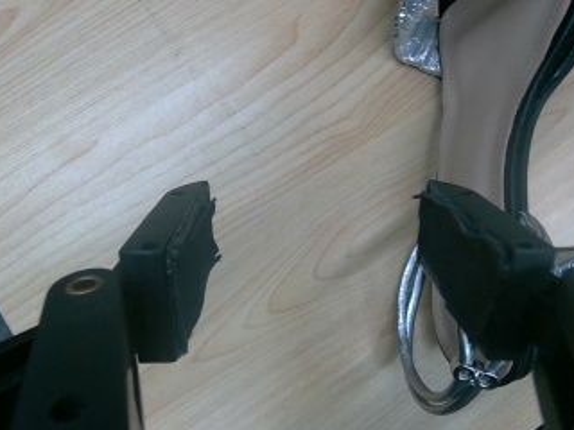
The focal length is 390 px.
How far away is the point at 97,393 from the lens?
0.170ft

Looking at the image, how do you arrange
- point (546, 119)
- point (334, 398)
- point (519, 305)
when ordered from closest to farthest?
1. point (519, 305)
2. point (334, 398)
3. point (546, 119)

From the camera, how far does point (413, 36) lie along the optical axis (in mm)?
219

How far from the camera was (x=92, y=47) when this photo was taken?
220 millimetres

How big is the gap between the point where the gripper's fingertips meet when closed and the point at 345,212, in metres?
0.103

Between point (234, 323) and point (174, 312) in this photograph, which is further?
point (234, 323)

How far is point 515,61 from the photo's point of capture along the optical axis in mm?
167

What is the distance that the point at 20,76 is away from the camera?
0.712 ft

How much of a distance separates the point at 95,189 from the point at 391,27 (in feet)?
0.628

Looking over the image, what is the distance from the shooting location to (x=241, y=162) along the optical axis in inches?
8.42

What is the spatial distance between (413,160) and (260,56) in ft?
0.343

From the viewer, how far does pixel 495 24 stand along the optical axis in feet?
0.599

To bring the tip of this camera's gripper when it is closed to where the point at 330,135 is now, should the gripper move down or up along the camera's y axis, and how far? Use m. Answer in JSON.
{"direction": "up", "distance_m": 0.047}

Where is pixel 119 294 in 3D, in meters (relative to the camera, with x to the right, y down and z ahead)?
(-0.030, 0.014, 0.070)

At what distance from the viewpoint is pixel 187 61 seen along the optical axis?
0.221 meters

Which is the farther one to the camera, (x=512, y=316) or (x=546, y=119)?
(x=546, y=119)

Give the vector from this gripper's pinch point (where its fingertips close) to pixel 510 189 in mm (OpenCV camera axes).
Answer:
(85, -13, 54)

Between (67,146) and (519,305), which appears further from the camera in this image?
(67,146)

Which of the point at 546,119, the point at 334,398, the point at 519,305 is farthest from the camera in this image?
the point at 546,119

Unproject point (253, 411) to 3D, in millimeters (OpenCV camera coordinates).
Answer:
(-17, 100, 198)

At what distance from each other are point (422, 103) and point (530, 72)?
0.066m

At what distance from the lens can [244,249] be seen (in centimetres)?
20.8

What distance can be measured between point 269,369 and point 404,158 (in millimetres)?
135

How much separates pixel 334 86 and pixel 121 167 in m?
0.127

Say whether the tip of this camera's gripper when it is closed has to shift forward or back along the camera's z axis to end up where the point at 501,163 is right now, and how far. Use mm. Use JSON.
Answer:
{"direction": "forward", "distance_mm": 56}

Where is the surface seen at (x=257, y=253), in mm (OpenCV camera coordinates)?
(-16, 21, 208)

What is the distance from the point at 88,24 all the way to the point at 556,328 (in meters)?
0.258
